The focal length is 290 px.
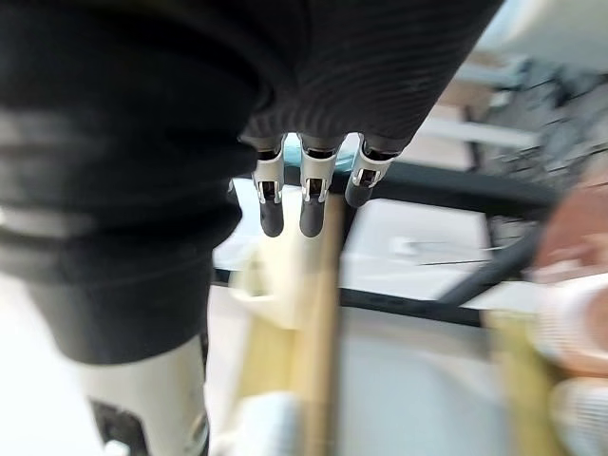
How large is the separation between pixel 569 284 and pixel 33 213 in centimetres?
22.3

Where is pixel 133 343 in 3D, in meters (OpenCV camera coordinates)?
(-0.029, 0.019, 0.052)

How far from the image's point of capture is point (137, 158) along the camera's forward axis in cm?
4.0

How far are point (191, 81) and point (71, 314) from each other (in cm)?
4.1

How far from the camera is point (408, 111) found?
6.8cm

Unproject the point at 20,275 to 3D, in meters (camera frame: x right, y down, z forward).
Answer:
(-0.042, 0.006, 0.044)

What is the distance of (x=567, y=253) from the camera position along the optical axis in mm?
163

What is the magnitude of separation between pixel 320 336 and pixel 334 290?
0.029 metres

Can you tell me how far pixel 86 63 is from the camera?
32 mm

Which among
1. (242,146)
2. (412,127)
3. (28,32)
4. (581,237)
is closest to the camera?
(28,32)

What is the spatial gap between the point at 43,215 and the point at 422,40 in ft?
0.208

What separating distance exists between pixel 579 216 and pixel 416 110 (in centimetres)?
15.9

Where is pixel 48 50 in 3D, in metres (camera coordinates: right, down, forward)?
(-0.027, -0.020, 0.031)

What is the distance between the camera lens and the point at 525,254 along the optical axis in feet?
0.758

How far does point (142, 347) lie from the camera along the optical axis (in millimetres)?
53

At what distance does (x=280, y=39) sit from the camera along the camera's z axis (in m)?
0.043

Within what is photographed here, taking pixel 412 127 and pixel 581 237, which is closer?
pixel 412 127

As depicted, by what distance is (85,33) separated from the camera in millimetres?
30

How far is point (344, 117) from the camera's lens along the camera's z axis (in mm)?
67

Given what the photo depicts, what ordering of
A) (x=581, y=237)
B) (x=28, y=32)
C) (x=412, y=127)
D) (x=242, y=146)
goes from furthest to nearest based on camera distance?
(x=581, y=237)
(x=412, y=127)
(x=242, y=146)
(x=28, y=32)

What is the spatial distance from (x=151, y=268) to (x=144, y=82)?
28 mm

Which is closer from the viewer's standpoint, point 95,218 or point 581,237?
point 95,218
